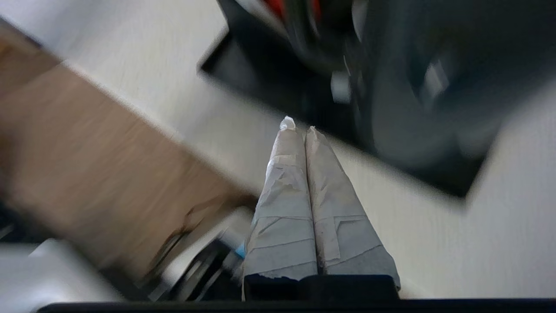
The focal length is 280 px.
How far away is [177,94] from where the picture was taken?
1.234 ft

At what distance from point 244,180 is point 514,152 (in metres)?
0.274

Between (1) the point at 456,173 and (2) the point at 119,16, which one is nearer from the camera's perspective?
(1) the point at 456,173

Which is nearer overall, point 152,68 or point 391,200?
point 391,200

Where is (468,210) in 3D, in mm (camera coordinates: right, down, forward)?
(179, 50, 263)

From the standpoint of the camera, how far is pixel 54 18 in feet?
1.528

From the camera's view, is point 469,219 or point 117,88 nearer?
point 469,219

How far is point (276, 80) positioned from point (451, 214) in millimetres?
237

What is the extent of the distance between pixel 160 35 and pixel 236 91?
163mm

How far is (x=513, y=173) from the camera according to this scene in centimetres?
26.3

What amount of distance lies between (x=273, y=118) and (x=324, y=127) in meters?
0.064

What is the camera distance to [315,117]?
315mm

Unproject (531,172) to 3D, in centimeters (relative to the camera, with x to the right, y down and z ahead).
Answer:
(23.7, 1.4, 26.1)

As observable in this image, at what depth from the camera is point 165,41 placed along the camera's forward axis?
407mm

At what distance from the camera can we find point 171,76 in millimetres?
386

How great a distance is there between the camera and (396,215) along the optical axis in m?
0.277

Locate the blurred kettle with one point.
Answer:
(434, 95)

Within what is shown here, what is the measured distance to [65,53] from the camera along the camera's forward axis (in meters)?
0.439
